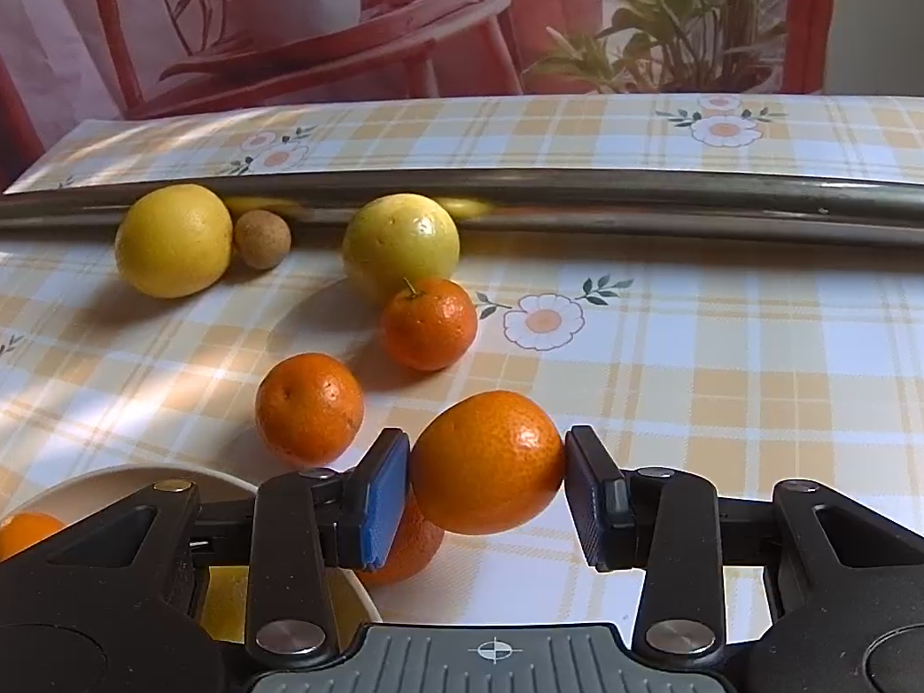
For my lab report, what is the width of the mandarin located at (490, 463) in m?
0.033 metres
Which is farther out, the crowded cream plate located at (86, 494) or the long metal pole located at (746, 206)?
The long metal pole
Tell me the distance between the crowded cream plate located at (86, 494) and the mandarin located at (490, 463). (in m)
0.162 metres
